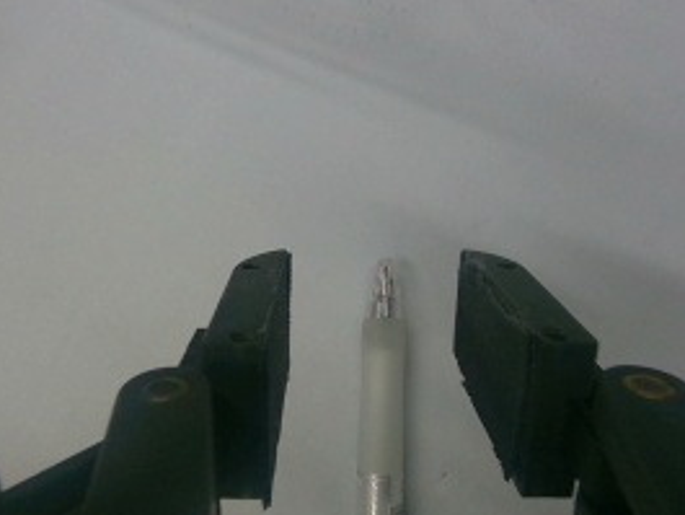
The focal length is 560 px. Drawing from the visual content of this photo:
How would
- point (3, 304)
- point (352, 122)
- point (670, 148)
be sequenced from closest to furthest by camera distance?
point (670, 148)
point (352, 122)
point (3, 304)

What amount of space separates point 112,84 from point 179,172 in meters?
0.050

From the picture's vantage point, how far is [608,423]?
6.7 centimetres

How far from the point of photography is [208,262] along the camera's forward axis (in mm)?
190

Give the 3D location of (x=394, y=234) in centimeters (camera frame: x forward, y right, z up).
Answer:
(16.9, 1.5, 0.7)

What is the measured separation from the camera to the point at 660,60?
0.497 ft

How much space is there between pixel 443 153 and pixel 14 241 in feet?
0.555

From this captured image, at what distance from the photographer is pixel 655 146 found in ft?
0.489

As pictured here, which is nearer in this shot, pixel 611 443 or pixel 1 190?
pixel 611 443

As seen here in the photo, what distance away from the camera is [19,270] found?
0.215 metres

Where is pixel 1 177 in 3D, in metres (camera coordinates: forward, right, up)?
(0.225, -0.140, 0.033)

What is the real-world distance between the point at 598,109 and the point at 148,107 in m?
0.151

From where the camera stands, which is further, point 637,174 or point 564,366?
point 637,174

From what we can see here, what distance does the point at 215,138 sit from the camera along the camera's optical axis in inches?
7.66

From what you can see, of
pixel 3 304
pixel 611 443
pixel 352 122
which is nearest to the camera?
pixel 611 443

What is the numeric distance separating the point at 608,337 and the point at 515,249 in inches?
1.29

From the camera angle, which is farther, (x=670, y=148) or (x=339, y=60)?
(x=339, y=60)

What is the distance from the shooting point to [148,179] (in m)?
0.201

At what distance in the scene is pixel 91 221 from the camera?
8.17 inches

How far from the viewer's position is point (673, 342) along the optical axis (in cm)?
14.0

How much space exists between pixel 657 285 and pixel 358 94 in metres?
0.102

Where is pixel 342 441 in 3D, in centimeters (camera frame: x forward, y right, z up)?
(16.5, 0.0, -5.4)

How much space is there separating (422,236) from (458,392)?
0.045 m
